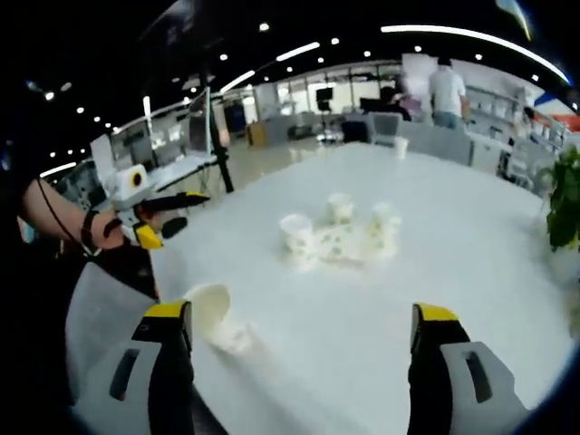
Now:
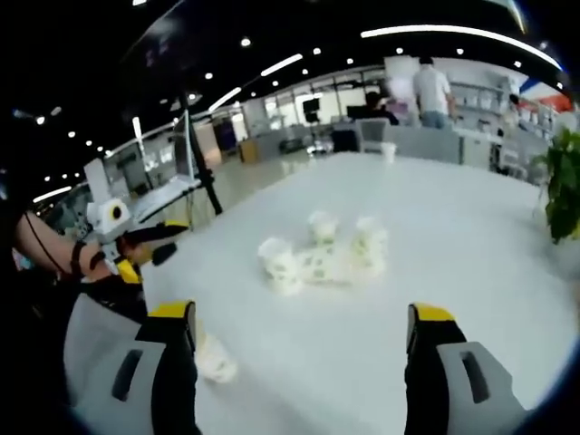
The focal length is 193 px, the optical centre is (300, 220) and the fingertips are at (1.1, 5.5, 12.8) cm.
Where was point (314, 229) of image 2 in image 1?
[333, 209]
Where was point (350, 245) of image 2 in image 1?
[367, 226]
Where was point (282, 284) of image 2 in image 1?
[300, 259]
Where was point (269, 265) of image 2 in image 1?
[290, 239]
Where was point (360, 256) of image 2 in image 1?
[375, 238]
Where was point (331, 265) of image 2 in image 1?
[348, 243]
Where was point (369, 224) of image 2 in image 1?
[385, 209]
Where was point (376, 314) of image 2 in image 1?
[387, 294]
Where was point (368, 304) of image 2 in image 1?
[380, 284]
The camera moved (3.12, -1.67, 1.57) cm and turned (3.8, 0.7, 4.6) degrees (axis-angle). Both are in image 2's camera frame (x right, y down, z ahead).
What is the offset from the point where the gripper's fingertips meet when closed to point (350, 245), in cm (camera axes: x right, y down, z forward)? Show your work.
Match in image 1: (367, 226)
Lens distortion: too large to triangulate
Depth by eye ≈ 29.4 cm
Right of the camera ≈ 7.9 cm
Down from the camera ≈ 3.8 cm
From the fingertips = (right, down, depth) - fingertips = (7.9, 3.8, 29.4) - (1.1, 5.5, 12.8) = (6.8, -1.7, 16.6) cm
Would closing now pinch that exact spot? no
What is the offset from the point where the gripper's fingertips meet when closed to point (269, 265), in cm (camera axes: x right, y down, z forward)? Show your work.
Match in image 1: (290, 239)
Lens distortion: small
With the camera's turn undone = (290, 239) rotated by (-3.8, -0.7, -4.6) degrees = (290, 253)
Disparity in x = 290 - 269 = 21 px
Pixels from centre = 290 - 300 = -10 px
Depth = (focal length × move right - pixels from centre × move ahead) / disparity = (193 × 3.12 - (-10) × 1.57) / 21 = (602.16 - (-15.7)) / 21 = 617.86 / 21 = 29.4 cm
Right of the camera ≈ -4.8 cm
Down from the camera ≈ 7.1 cm
From the fingertips = (right, down, depth) - fingertips = (-4.8, 7.1, 29.4) - (1.1, 5.5, 12.8) = (-5.9, 1.6, 16.6) cm
Would closing now pinch that exact spot? no
